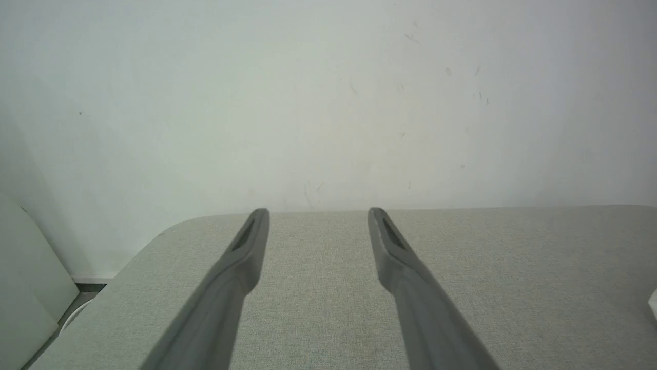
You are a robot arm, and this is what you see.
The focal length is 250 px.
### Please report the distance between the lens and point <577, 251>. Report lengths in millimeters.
320mm

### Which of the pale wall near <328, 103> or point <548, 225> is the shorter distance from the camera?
Point <548, 225>

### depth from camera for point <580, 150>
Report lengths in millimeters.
560mm

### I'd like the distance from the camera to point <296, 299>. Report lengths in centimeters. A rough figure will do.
29cm

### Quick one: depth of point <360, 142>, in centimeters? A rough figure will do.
57cm

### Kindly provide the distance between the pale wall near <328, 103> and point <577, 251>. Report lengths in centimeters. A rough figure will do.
48cm

